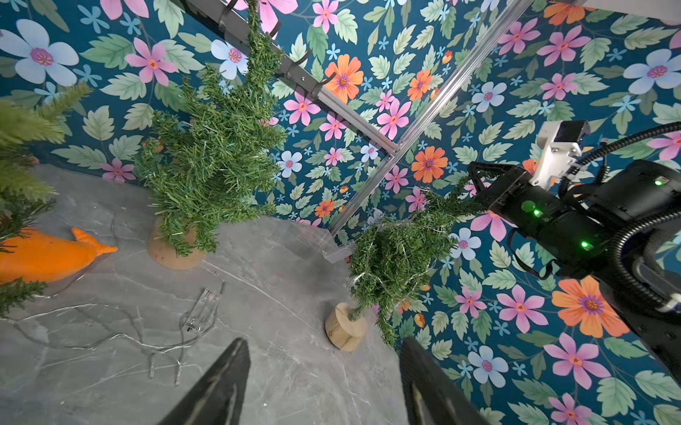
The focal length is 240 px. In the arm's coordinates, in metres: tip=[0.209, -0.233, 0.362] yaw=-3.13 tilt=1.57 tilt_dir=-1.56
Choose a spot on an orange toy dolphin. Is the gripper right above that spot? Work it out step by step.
Orange toy dolphin: pixel (57, 259)
Spot straight below the gripper: below the image
Error right in the image ≈ -0.229 m
Error up in the image ≈ 0.201 m
Image right, in the arm's axes = (cos(yaw), sin(yaw)) = (cos(-3.13), sin(-3.13)) = (-1.000, -0.012)
Image up, in the arm's axes = (-sin(yaw), cos(yaw)) = (0.012, -1.000)
Move = error right × image right + error up × image up = -0.229 × (-1.000, -0.012) + 0.201 × (0.012, -1.000) = (0.231, -0.198) m
Target = tip + move = (0.209, -0.233) + (0.231, -0.198) = (0.440, -0.431) m
Length of the move = √(0.231² + (-0.198)²) = 0.304 m
Lined up (within 0.02 m)? 0.304 ≥ 0.02, so no
